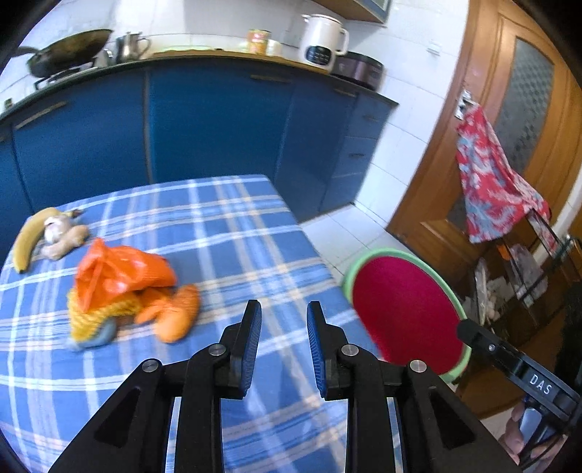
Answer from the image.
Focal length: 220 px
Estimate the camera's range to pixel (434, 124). The depth is 88.5 cm.
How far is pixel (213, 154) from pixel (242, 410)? roughly 65.1 cm
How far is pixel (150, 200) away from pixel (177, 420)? approx 31.8 cm
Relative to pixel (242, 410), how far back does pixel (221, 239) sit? The gap is 13.4 cm.
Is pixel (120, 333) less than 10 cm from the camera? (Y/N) N.
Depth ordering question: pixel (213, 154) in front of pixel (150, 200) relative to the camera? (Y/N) N.
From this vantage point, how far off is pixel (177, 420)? It's 12.9 cm away.
